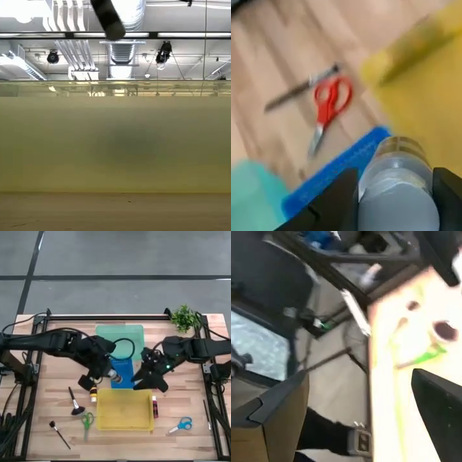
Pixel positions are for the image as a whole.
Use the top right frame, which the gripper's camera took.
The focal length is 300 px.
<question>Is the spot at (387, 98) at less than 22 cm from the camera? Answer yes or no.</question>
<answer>No.</answer>
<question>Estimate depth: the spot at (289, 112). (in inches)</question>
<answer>18.0 in.</answer>
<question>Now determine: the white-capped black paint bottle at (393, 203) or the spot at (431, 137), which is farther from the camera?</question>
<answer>The spot at (431, 137).</answer>
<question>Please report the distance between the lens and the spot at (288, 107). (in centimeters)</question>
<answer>46.0 cm.</answer>
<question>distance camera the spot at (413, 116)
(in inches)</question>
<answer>15.4 in.</answer>
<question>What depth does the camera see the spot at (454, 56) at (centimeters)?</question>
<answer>39.9 cm.</answer>
